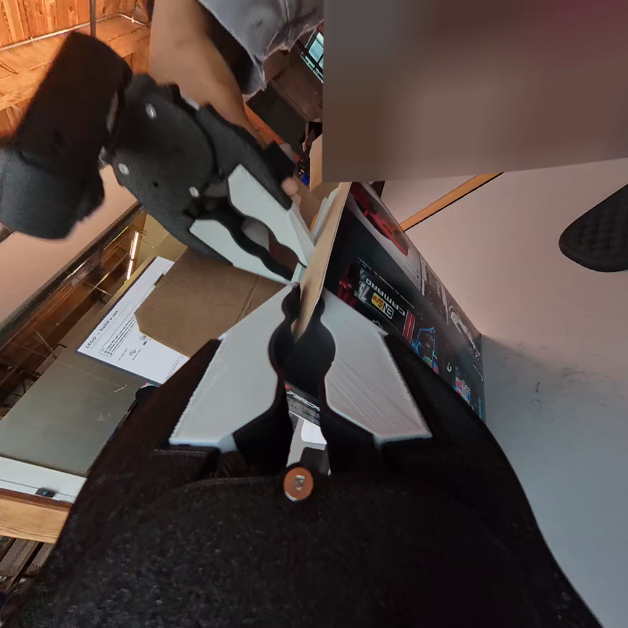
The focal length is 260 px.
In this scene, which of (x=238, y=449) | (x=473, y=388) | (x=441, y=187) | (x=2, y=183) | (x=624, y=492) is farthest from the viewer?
(x=441, y=187)

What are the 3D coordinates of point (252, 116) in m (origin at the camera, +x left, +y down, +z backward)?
(0.873, -2.821, -3.771)

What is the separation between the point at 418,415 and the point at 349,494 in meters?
0.029

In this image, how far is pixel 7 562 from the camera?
3.359 m

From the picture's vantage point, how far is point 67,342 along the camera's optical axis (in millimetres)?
3992

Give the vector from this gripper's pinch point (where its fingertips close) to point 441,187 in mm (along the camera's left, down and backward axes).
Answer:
(-376, -359, -625)

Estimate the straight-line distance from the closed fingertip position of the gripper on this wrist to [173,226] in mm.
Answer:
124

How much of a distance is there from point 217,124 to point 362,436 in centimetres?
17.5

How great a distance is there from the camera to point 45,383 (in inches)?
111.94

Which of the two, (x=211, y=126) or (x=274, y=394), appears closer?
(x=274, y=394)

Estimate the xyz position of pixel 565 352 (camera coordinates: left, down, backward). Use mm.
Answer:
(-347, 53, -364)

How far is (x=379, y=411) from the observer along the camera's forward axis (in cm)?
7.0

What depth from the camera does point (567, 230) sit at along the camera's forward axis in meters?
0.433

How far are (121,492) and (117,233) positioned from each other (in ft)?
16.028

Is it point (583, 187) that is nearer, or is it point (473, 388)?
point (473, 388)

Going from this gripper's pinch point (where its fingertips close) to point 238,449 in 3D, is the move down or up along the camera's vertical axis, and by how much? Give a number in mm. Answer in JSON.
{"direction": "down", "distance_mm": 47}

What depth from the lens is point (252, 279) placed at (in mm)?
248

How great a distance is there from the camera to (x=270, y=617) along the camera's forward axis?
37 millimetres

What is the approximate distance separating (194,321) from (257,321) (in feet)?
0.389

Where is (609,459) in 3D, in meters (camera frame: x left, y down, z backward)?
(-0.317, 0.156, -0.282)

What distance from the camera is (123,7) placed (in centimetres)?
306.6

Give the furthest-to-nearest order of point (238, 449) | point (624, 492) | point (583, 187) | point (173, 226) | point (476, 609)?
point (583, 187)
point (624, 492)
point (173, 226)
point (238, 449)
point (476, 609)

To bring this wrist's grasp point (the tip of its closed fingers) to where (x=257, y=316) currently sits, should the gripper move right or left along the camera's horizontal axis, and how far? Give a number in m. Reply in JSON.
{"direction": "left", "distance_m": 0.023}

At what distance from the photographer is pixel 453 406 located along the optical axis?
72 millimetres

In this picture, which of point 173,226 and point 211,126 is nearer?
point 211,126

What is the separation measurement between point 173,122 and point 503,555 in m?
0.210

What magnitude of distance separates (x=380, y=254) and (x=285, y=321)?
152 mm
